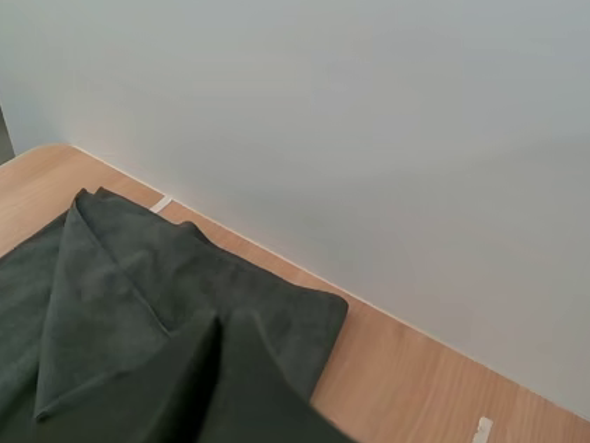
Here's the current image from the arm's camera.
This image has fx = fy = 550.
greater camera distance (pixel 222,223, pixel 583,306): pixel 222,223
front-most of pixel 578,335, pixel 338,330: pixel 578,335
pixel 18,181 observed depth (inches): 28.2
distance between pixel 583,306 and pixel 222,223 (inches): 16.2
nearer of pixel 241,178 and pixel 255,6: pixel 255,6
